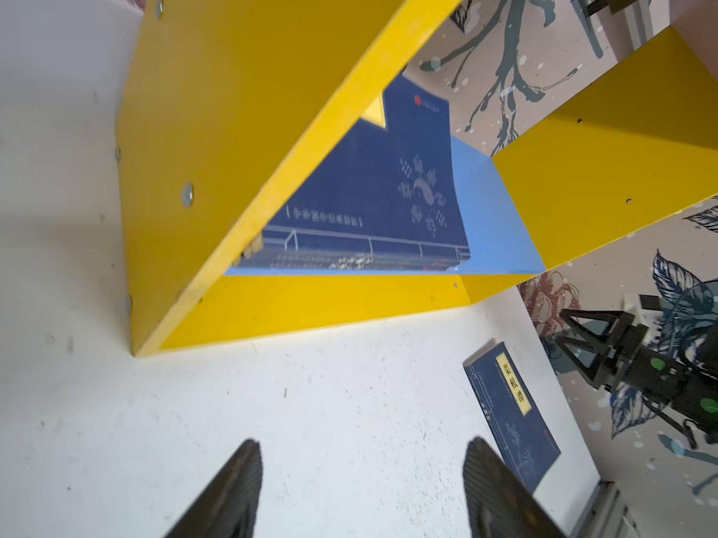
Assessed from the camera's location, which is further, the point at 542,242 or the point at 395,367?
the point at 542,242

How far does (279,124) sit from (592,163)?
0.510m

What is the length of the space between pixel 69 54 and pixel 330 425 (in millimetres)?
397

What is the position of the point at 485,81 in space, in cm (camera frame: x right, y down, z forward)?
(25.2, -34.9, 64.7)

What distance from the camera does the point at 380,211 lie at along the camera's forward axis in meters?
0.194

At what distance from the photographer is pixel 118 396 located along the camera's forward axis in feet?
0.729

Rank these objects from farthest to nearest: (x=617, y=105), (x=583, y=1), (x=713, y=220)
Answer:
(x=713, y=220) > (x=617, y=105) > (x=583, y=1)

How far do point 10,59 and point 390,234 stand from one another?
333 millimetres

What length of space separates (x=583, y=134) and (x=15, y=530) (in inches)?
25.77

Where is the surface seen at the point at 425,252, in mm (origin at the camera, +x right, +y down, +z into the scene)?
(44, -10, 216)

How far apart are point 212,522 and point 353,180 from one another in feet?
0.501

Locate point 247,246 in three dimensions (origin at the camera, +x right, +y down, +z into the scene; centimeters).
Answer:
(-4.8, -0.9, 14.2)

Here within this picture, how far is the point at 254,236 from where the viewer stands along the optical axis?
0.135 m

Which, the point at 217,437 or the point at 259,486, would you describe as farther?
the point at 217,437

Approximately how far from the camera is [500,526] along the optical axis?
7.3cm

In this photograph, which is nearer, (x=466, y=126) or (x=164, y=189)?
(x=164, y=189)

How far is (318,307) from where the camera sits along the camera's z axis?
1.151 feet

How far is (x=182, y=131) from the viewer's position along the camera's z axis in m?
0.166

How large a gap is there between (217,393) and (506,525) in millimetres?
244

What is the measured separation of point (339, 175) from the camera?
0.580ft

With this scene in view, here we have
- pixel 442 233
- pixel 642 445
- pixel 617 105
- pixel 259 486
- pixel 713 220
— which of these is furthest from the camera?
pixel 642 445

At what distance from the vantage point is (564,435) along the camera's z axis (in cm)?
64.0

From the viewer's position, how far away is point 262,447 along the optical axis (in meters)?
0.268
